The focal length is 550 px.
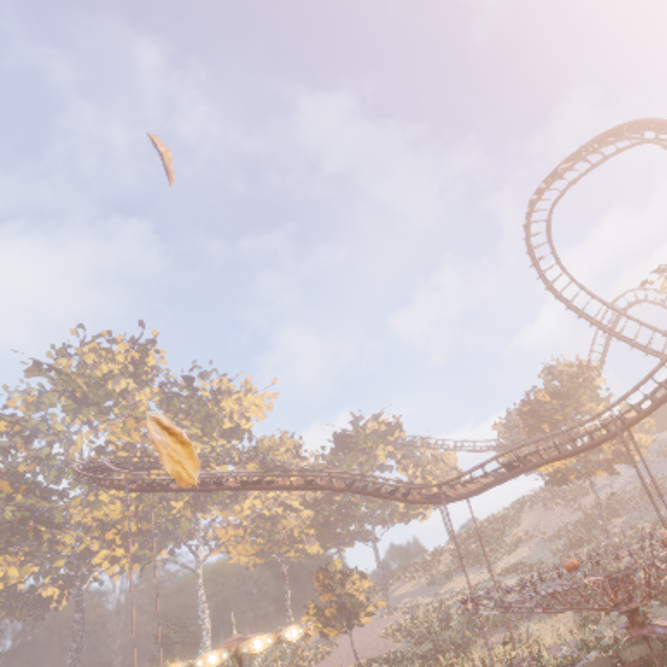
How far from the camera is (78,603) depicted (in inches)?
2590

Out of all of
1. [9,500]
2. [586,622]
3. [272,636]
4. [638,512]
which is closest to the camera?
[272,636]

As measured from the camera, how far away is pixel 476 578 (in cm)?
5741

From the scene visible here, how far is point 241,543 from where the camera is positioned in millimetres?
66530

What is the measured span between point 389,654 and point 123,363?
4860 cm

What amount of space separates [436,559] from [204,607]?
27768 mm

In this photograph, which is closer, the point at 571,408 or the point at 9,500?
the point at 571,408

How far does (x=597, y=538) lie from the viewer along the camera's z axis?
5017 cm

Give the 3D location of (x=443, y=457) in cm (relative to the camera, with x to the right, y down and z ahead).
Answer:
(1578, 1717, 7750)

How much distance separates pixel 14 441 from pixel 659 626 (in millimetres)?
69913

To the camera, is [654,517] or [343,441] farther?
[343,441]

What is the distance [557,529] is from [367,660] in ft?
88.0

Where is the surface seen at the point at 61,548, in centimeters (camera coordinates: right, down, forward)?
(-2724, 2175, 6215)

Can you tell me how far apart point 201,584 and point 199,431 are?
1688cm

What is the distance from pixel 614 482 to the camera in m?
66.4

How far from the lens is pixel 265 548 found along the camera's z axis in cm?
6881

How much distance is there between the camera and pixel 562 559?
158 ft

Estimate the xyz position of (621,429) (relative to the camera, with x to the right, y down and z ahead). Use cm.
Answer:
(1420, 471, 2603)

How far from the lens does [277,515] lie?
68.3 m

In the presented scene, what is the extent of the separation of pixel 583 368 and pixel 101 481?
128ft

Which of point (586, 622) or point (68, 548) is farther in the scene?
point (68, 548)

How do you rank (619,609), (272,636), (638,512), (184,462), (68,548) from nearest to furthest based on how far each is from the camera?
(184,462), (619,609), (272,636), (638,512), (68,548)

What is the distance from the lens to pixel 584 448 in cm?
2682
